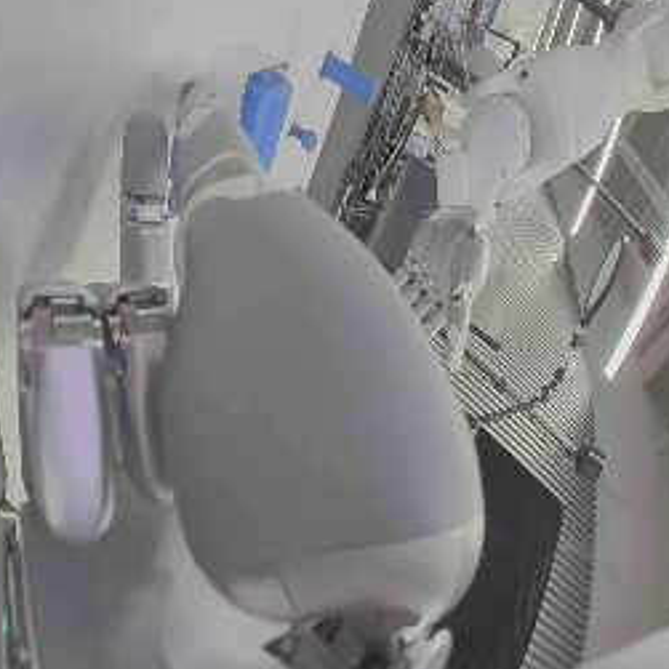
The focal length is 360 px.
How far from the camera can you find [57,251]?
100mm

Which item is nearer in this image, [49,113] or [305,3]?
[49,113]

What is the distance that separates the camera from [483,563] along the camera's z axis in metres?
1.241

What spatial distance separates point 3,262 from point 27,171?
0.090ft

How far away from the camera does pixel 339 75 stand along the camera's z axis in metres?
0.232

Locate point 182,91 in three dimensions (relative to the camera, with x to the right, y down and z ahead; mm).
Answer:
(-57, -78, 119)

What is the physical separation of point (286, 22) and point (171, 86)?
91 millimetres

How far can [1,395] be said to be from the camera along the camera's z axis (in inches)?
4.14

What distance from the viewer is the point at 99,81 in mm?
80

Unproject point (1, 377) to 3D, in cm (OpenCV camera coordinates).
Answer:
(-12.8, 2.1, 10.1)

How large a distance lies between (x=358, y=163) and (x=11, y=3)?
2.487ft

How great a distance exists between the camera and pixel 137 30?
0.083m

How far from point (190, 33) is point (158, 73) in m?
0.019

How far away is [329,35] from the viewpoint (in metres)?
0.229

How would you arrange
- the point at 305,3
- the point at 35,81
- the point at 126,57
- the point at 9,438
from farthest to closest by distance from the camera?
the point at 305,3 > the point at 9,438 > the point at 126,57 > the point at 35,81

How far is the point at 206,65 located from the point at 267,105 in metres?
0.030

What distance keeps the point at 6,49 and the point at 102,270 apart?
0.093 meters

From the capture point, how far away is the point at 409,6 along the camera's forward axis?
0.507 meters

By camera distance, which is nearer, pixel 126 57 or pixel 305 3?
pixel 126 57

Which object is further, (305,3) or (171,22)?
(305,3)

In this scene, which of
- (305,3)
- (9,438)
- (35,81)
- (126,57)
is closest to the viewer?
(35,81)

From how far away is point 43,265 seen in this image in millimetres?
97

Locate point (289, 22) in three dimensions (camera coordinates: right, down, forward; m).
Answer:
(-0.017, -0.138, 0.170)
